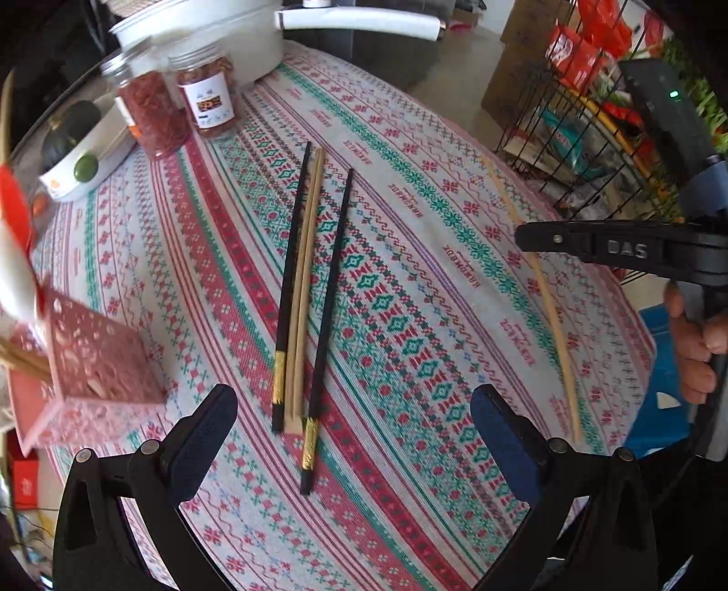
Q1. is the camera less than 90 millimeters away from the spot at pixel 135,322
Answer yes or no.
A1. no

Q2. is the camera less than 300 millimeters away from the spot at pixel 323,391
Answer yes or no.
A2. yes

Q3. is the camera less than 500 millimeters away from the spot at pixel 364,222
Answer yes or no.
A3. yes

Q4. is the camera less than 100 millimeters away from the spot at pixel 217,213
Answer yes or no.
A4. no

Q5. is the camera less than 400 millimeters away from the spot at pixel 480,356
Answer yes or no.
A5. yes

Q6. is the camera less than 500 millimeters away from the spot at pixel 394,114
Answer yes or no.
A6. yes

